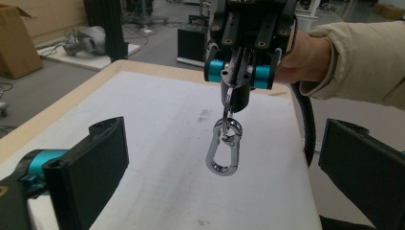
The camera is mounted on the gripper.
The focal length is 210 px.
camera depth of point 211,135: 17 inches.
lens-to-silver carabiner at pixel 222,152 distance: 15 inches.
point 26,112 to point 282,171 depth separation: 43 inches.
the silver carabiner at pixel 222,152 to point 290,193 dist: 5 inches.
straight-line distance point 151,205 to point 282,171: 9 inches.
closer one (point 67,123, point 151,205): Point 151,205.
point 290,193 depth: 13 inches.
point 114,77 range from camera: 23 inches.
